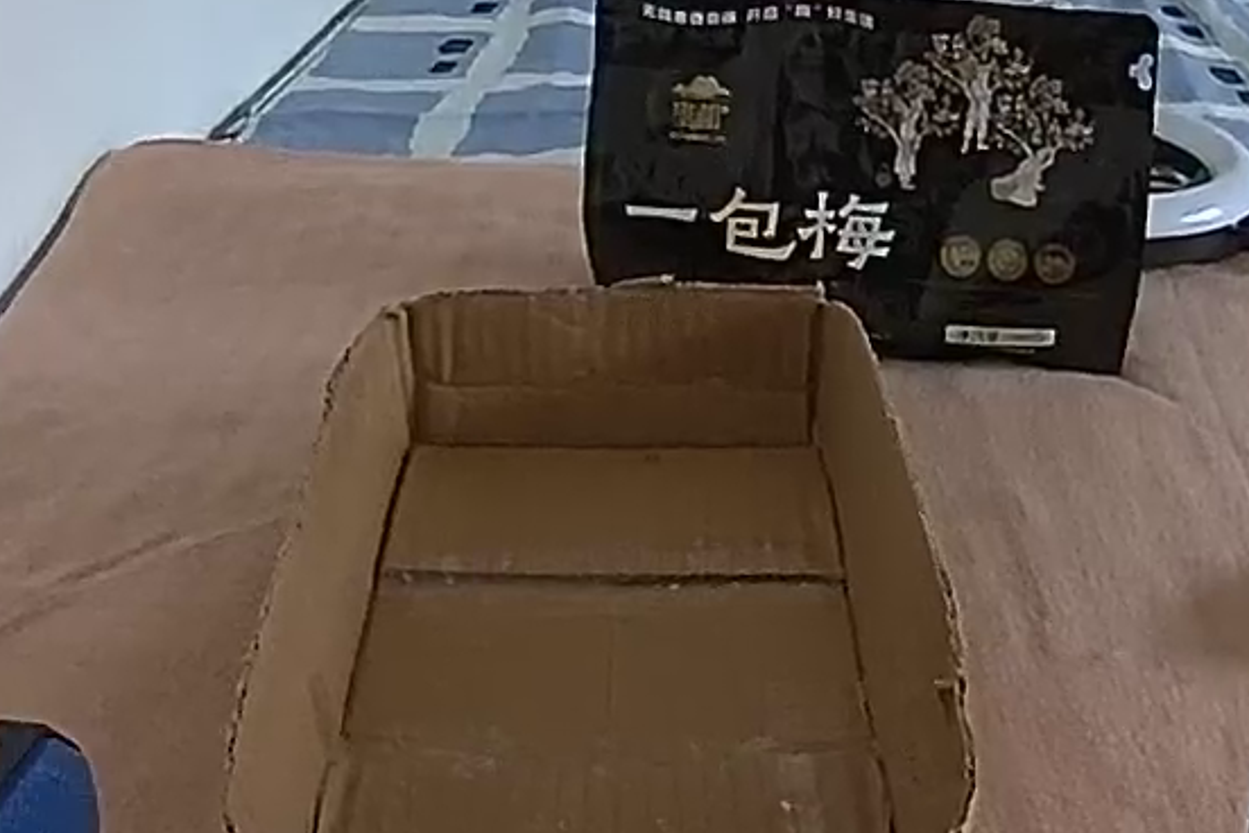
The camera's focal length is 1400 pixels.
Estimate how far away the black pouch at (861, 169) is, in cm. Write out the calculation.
Actual size ≈ 23.5 cm
Endpoints: (584, 140), (1149, 200)
Size in pixels = √((1149 - 584)² + (200 - 140)²) = 568 px
Depth = focal length × actual size / size in pixels = 1400 × 23.5 / 568 = 57.9 cm
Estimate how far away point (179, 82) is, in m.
0.83
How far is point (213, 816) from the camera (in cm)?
36.1
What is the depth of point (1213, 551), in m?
0.46
